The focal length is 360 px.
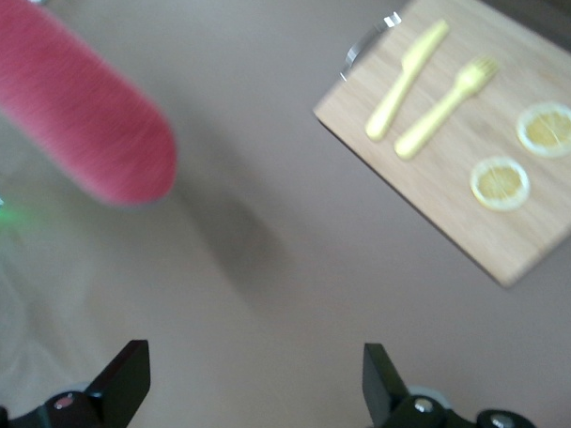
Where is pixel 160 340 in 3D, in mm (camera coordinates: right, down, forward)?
(-206, 207, 590)

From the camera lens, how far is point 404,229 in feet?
1.54

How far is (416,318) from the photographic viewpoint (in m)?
0.45

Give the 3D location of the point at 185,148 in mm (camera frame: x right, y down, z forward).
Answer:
(-170, -111, 616)

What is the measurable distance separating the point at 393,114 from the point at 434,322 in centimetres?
27.0

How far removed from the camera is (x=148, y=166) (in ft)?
1.06

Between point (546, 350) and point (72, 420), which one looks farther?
point (546, 350)

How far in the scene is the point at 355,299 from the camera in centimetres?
48.2

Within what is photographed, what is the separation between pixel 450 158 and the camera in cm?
45.0

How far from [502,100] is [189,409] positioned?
0.61 metres

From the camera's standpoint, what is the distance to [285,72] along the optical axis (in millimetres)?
561

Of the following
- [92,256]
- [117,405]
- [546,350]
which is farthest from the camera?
[92,256]

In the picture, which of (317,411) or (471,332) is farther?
(317,411)

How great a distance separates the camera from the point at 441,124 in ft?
1.50

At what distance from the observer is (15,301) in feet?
2.41

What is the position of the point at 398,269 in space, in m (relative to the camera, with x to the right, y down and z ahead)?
(0.145, 0.072, 0.466)

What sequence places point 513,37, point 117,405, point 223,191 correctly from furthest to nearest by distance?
point 223,191 > point 513,37 > point 117,405

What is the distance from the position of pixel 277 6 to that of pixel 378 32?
17.6 centimetres

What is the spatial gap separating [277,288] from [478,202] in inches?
11.26

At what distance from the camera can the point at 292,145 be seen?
0.54m

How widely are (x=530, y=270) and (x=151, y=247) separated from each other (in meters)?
0.55

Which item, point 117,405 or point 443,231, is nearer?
point 117,405

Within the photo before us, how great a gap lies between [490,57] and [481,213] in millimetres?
195
